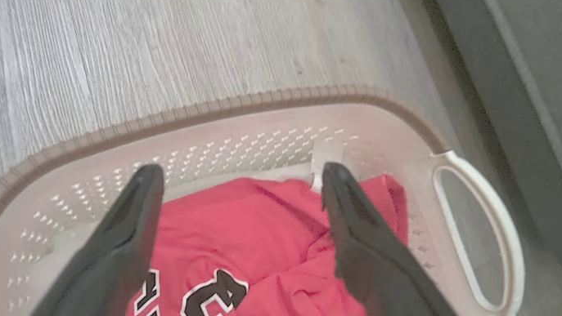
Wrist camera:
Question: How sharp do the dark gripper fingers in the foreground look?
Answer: Blurry and out of focus

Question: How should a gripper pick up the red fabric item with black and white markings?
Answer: Pinch a fold and lift gently

Question: Which sits in front relative to the camera, pixel (x=209, y=122) or pixel (x=348, y=120)?
Answer: pixel (x=209, y=122)

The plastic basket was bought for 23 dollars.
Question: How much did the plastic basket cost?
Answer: 23 dollars

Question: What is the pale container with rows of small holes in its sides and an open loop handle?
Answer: It is a plastic basket, like one used for laundry.

